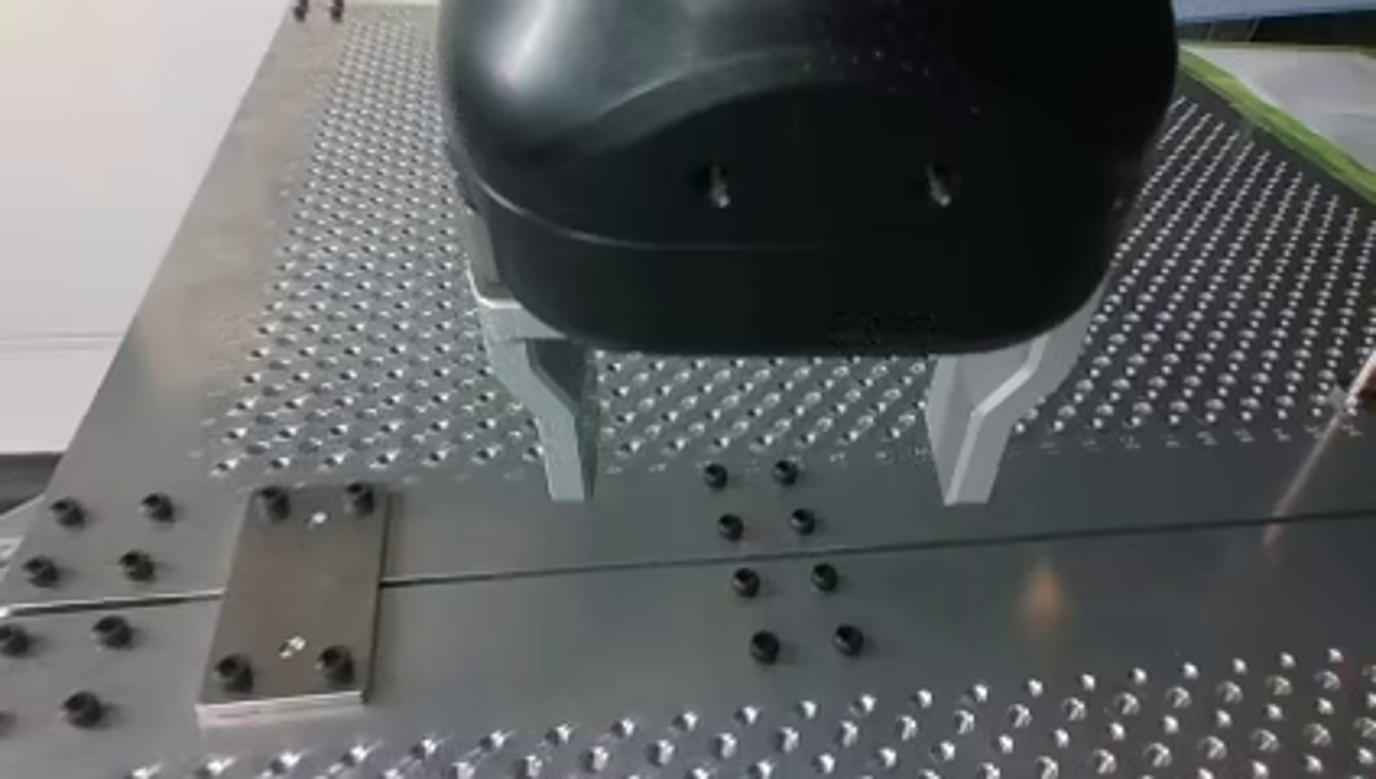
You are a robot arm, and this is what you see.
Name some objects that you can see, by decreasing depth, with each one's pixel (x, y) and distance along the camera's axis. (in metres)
- metal plate: [309, 319], 0.480 m
- black bolt: [358, 498], 0.371 m
- black bolt: [157, 507], 0.364 m
- black bolt: [274, 501], 0.364 m
- black bolt: [825, 579], 0.364 m
- black bolt: [66, 511], 0.358 m
- black bolt: [744, 582], 0.358 m
- black bolt: [137, 566], 0.341 m
- black bolt: [851, 641], 0.341 m
- black bolt: [764, 647], 0.336 m
- black bolt: [40, 572], 0.334 m
- black bolt: [111, 631], 0.319 m
- black bolt: [14, 641], 0.313 m
- black bolt: [335, 667], 0.310 m
- black bolt: [232, 673], 0.304 m
- black bolt: [82, 709], 0.298 m

